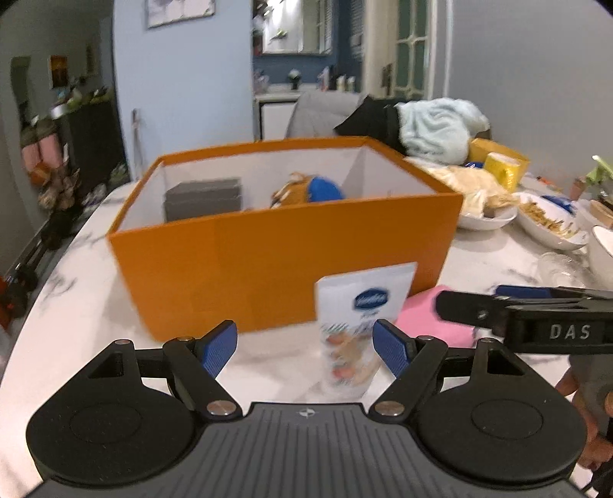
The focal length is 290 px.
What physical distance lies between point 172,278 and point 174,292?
13mm

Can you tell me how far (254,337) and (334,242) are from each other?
0.331 feet

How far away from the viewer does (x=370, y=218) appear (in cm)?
19.2

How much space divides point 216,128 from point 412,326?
1.571 m

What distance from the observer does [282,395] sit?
18.2cm

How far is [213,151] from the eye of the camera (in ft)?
1.020

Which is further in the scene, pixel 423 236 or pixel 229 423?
pixel 423 236

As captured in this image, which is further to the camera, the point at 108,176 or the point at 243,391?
the point at 108,176

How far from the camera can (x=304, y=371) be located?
199mm

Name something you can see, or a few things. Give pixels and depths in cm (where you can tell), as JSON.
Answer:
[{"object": "grey case", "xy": [202, 199], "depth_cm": 24.9}, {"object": "orange box", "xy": [283, 261], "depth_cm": 19.3}, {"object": "orange-and-blue toy", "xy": [310, 189], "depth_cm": 23.7}, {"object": "white packet", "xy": [360, 318]}]

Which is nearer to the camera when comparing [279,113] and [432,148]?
[432,148]

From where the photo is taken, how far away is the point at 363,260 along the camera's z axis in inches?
8.44

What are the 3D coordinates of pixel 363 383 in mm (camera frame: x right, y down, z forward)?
(35, 83, 173)

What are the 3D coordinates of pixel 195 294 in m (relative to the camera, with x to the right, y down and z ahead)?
(-0.081, 0.027, 0.190)

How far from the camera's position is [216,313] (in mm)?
206

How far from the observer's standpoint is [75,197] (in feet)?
5.596

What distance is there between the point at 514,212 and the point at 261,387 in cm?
40.8

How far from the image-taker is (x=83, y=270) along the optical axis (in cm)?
27.8
